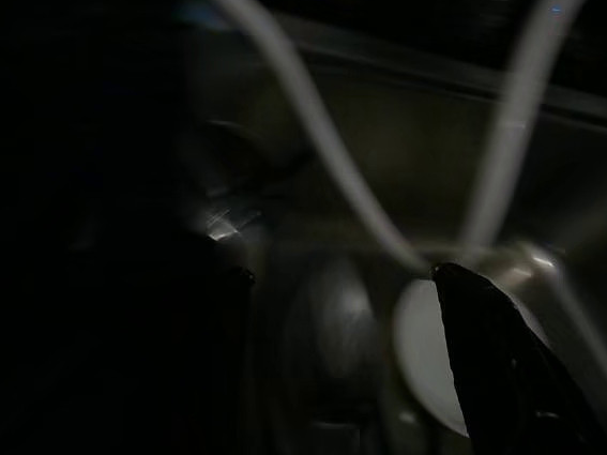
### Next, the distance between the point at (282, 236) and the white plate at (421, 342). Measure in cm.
16.9 centimeters

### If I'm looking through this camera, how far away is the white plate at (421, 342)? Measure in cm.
42.0 centimeters

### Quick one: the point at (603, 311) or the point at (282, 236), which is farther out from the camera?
The point at (603, 311)

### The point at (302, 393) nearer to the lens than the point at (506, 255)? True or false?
True

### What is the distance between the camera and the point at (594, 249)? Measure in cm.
49.5 centimeters

